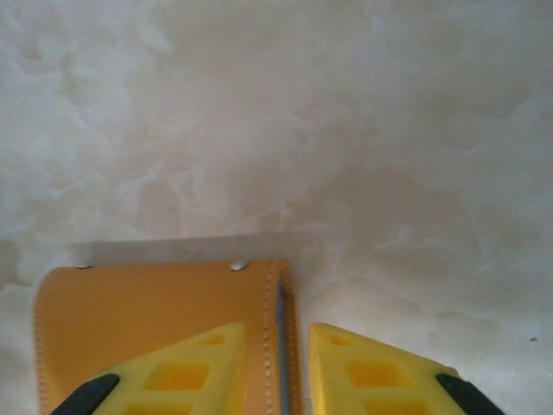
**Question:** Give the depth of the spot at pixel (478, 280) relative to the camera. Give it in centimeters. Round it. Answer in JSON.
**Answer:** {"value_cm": 11}

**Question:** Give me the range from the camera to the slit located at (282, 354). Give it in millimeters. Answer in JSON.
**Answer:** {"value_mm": 117}

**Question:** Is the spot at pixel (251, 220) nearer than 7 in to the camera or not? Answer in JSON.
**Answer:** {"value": true}

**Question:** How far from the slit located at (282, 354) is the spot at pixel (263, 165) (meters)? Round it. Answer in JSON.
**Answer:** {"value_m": 0.07}

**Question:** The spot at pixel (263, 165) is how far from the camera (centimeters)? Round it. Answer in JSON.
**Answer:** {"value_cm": 13}

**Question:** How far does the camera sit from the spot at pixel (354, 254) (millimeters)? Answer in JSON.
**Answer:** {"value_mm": 121}

